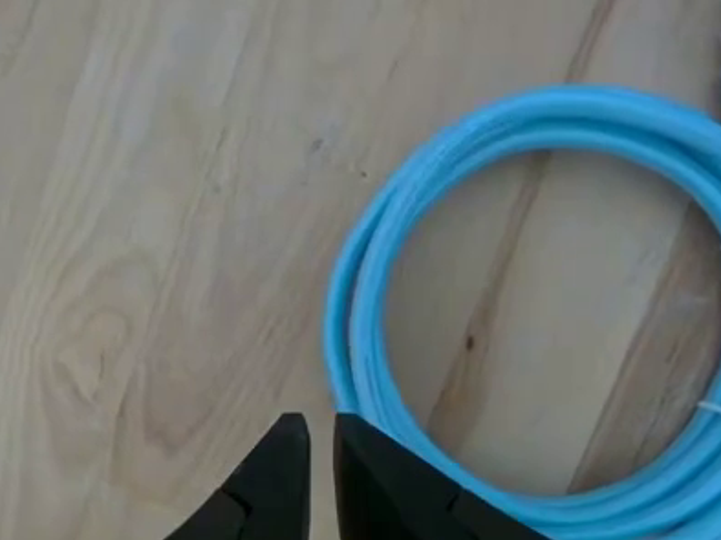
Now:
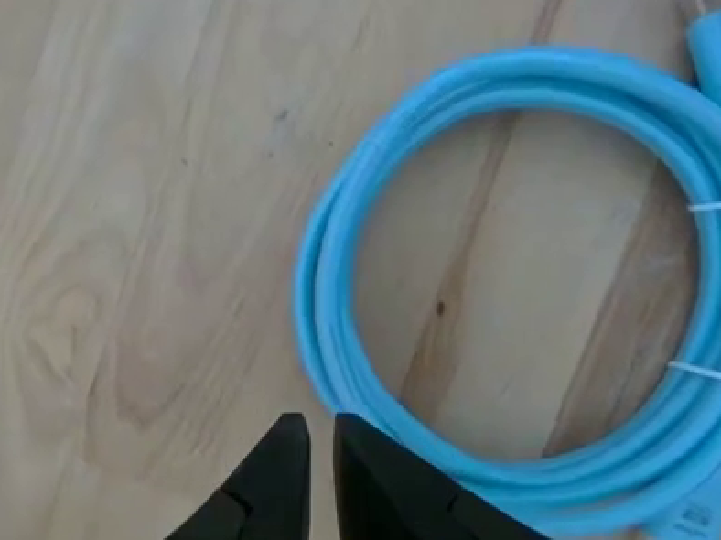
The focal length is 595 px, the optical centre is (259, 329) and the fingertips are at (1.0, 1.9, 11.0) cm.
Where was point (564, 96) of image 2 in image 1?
[602, 137]
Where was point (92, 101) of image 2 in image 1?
[127, 125]
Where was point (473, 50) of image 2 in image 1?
[509, 88]
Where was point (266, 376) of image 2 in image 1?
[294, 402]
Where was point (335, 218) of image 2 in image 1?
[370, 252]
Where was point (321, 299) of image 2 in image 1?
[354, 327]
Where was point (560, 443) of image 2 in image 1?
[585, 480]
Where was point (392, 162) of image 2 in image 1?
[428, 198]
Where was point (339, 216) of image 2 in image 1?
[375, 250]
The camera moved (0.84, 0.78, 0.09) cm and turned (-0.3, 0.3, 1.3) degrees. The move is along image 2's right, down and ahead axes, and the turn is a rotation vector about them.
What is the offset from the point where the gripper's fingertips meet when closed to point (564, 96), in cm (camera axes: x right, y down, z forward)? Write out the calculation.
Same point in image 1: (602, 137)
Lens distortion: small
Without the rotation = (602, 137) rotated by (0.3, -0.3, -1.3) degrees = (594, 126)
Disparity in x = 594 − 564 = 30 px
Pixels from centre = 594 − 259 = 335 px
Depth = (focal length × move right − pixels from centre × move ahead) ÷ disparity = (595 × 0.84 − 335 × 0.09) ÷ 30 = (499.8 − 30.15) ÷ 30 = 469.65 ÷ 30 = 15.7 cm
Right of the camera ≈ 8.2 cm
Down from the camera ≈ -6.2 cm
From the fingertips = (right, down, depth) − fingertips = (8.2, -6.2, 15.7) − (1.0, 1.9, 11.0) = (7.2, -8.1, 4.7) cm
Between the fingers? no
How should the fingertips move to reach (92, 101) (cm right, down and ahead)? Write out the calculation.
Same point in image 1: (127, 125)
Lens distortion: small
Without the rotation = (127, 125) rotated by (0.3, -0.3, -1.3) degrees = (119, 124)
Disparity in x = 119 − 92 = 27 px
Pixels from centre = 119 − 259 = -140 px
Depth = (focal length × move right − pixels from centre × move ahead) ÷ disparity = (595 × 0.84 − (-140) × 0.09) ÷ 27 = (499.8 − (-12.6)) ÷ 27 = 512.4 ÷ 27 = 19.0 cm
Right of the camera = (x − centre x) × depth ÷ focal length = (92 − 259) × 19.0 ÷ 595 = -5.3 cm
Down from the camera = (y − centre y) × depth ÷ focal length = (101 − 329) × 19.0 ÷ 595 = -7.3 cm
From the fingertips = (right, down, depth) − fingertips = (-5.3, -7.3, 19.0) − (1.0, 1.9, 11.0) = (-6.3, -9.2, 8.0) cm
Between the fingers? no
